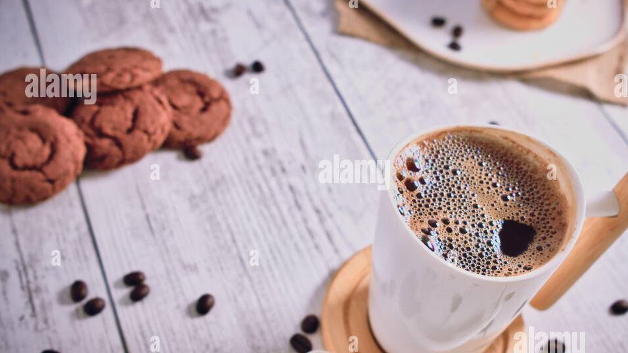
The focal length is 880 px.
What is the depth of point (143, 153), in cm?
50.6
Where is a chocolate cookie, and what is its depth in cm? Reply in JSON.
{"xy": [27, 156], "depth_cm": 48.3}
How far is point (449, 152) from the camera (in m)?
0.395
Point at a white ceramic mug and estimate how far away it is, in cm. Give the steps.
Location: (449, 293)
Edge pixels: (381, 345), (575, 171)
Span in the image = sqrt((575 - 381)^2 + (345 - 171)^2) = 261 px
True span ≈ 11.2 cm
Depth = focal length * true span / span in the image = 880 * 11.2 / 261 = 37.8 cm
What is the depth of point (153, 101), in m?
0.509
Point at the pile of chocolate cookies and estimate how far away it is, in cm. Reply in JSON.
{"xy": [84, 125], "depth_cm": 49.7}
